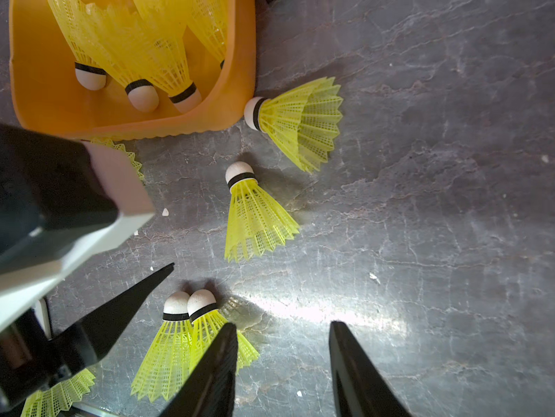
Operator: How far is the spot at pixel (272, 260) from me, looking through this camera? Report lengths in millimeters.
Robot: about 224 mm
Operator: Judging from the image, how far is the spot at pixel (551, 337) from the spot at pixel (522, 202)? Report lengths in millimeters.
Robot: about 89 mm
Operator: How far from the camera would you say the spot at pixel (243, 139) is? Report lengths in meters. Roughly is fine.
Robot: about 0.23 m
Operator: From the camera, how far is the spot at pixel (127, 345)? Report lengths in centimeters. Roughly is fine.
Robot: about 29 cm
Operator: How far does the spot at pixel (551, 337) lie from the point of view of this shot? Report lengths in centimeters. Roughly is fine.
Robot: about 16 cm
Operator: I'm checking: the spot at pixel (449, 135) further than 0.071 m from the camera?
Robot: yes
